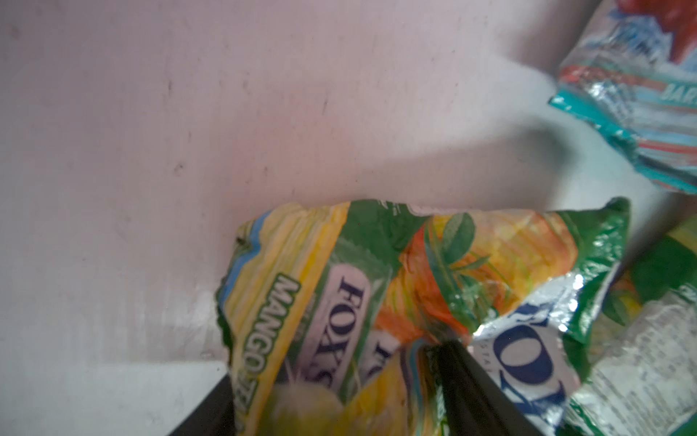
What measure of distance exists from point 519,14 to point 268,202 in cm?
10.2

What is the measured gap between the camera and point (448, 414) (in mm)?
69

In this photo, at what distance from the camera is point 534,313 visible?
3.58 inches

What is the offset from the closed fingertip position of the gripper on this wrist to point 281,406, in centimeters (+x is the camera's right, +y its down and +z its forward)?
(-1.4, -1.1, -4.1)

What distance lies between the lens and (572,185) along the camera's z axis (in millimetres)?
102

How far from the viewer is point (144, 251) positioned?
76 mm

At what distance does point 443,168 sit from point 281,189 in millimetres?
58

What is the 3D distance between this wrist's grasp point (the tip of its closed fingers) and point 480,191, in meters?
0.078

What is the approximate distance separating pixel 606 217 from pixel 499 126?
0.146 feet

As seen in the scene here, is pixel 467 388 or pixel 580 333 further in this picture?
pixel 580 333

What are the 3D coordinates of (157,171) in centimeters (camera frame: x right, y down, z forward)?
(-5.7, -1.2, 7.1)

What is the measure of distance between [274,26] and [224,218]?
5.5cm

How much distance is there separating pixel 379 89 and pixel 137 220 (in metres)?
0.084

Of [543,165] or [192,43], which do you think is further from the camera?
[543,165]

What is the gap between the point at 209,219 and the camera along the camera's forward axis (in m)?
0.078

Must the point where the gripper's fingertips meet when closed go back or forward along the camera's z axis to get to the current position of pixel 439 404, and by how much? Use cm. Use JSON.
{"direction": "back", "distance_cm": 2.3}

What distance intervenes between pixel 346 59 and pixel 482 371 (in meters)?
0.090

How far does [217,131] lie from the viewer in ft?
0.235

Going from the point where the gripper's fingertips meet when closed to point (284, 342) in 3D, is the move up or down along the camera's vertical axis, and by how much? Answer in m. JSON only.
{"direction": "up", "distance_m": 0.023}

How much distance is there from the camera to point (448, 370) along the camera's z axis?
0.230 ft

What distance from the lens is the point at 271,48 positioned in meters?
0.069

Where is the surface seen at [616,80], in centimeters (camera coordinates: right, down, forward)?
(8.4, -4.0, 7.7)

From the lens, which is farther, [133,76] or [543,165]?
[543,165]

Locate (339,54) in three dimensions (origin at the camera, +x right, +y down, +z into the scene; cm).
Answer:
(-0.4, -4.5, 7.3)

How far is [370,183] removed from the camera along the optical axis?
0.280 feet
